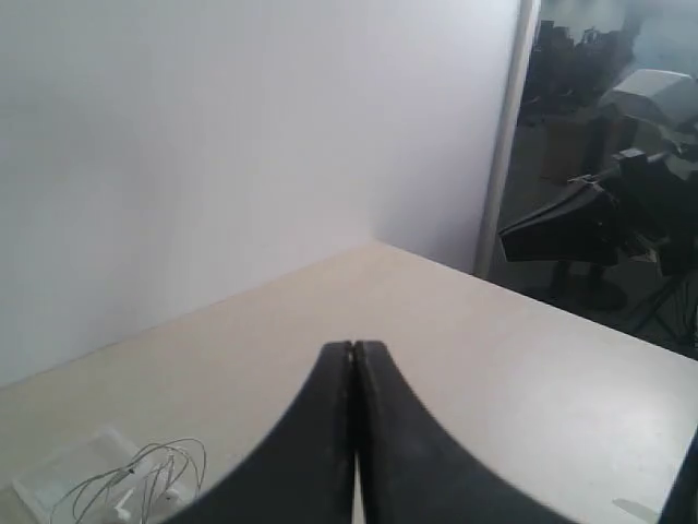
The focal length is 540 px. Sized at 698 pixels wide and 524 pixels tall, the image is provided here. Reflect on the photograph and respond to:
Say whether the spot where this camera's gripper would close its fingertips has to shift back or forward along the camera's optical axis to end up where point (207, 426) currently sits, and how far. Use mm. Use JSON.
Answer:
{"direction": "forward", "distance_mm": 547}

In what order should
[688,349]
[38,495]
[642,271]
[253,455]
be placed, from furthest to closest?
[642,271], [688,349], [38,495], [253,455]

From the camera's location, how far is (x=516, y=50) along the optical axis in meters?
1.50

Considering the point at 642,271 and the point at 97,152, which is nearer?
the point at 97,152

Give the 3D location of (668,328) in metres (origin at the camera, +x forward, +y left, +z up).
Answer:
(2.408, -1.425, -0.401)

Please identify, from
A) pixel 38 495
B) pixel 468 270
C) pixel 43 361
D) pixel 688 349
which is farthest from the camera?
pixel 688 349

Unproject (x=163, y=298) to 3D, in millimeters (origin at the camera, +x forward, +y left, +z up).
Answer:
(857, 292, -97)

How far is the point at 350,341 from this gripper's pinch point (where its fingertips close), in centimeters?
75.4

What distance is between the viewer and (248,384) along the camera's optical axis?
29.32 inches

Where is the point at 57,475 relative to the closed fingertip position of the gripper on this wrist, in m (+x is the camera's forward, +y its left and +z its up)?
(0.466, 0.315, -0.225)

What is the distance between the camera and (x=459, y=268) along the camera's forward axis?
5.547 feet

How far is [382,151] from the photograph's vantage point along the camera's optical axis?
1.18 metres

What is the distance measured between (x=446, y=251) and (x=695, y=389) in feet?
2.73

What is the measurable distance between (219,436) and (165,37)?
20.51 inches

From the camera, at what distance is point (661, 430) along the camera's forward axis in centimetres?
71.1

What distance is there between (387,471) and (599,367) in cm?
87.8

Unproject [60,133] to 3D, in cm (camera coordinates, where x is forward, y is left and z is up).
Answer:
(66.4, 35.1, 12.7)

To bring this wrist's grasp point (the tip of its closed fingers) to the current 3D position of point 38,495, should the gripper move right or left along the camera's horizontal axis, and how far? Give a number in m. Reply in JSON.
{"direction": "left", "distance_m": 0.321}

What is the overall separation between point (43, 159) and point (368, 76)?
625 millimetres

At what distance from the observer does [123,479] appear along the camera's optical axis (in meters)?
0.58

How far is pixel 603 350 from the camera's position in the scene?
884 mm

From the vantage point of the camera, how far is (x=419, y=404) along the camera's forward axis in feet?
0.29

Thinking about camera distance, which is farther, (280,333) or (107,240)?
(280,333)

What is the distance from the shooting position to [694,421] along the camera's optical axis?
2.399ft

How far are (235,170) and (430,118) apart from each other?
0.58m

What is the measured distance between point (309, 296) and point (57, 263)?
1.390 feet

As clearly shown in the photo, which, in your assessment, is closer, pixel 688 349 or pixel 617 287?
pixel 688 349
